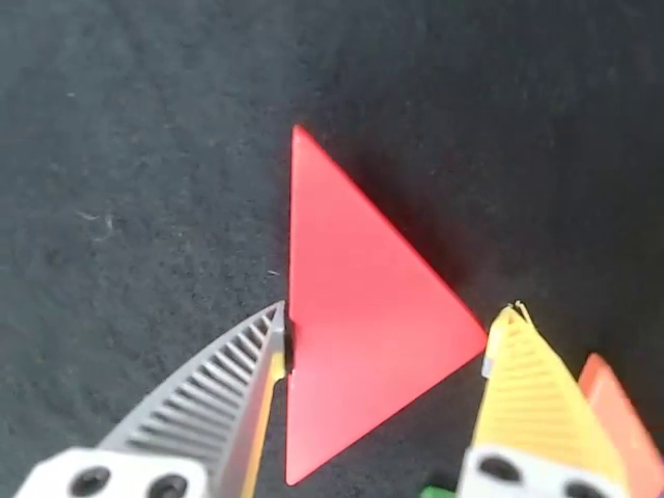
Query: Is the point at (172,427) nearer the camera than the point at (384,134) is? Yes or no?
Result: Yes.
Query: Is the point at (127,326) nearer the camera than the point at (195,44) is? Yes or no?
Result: No.
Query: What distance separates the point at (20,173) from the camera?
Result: About 11.7 centimeters.
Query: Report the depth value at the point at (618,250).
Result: About 11.9 centimeters.
